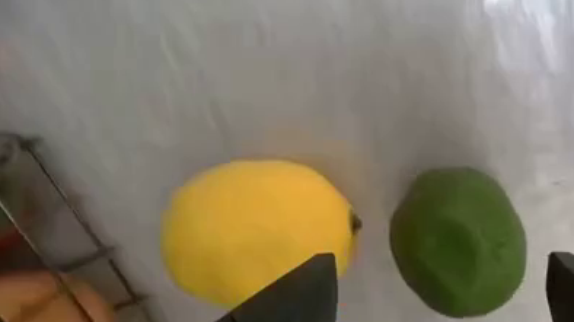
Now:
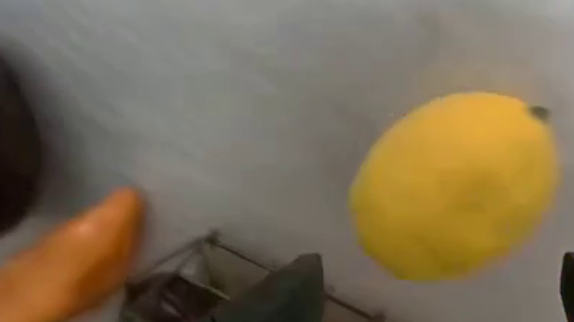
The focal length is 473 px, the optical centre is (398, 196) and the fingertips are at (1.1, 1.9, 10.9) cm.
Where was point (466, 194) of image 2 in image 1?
[265, 250]
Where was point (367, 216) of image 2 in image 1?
[179, 232]
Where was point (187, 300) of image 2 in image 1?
out of view
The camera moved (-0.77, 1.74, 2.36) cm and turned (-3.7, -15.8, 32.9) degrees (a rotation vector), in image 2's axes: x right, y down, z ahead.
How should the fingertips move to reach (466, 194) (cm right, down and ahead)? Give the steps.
Match in image 1: (265, 250)
Lens distortion: small
Corrected for the turn = (265, 250) rotated by (3.7, 15.8, -32.9) degrees = (432, 245)
Shift in y = 245 - 194 = 51 px
Pixels from centre = 245 - 196 = 49 px
Depth = (focal length * move down - pixels from centre * move ahead) / shift = (473 * 1.74 - 49 * 2.36) / 51 = (823.02 - 115.64) / 51 = 707.38 / 51 = 13.9 cm
Right of the camera = (x - centre x) * depth / focal length = (466 - 398) * 13.9 / 473 = 2.0 cm
Down from the camera = (y - centre y) * depth / focal length = (194 - 196) * 13.9 / 473 = -0.1 cm
From the fingertips = (right, down, depth) - fingertips = (2.0, -0.1, 13.9) - (1.1, 1.9, 10.9) = (0.9, -2.0, 3.0) cm
Would the fingertips close on that exact spot? no
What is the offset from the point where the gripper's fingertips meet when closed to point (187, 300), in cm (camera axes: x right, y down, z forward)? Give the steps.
Match in image 1: out of view, so can't triangulate
Depth ~ 16.5 cm
Right of the camera = (x - centre x) * depth / focal length = (187 - 398) * 16.5 / 473 = -7.4 cm
Down from the camera = (y - centre y) * depth / focal length = (300 - 196) * 16.5 / 473 = 3.6 cm
From the fingertips = (right, down, depth) - fingertips = (-7.4, 3.6, 16.5) - (1.1, 1.9, 10.9) = (-8.5, 1.7, 5.6) cm
Would the fingertips close on that exact spot? no
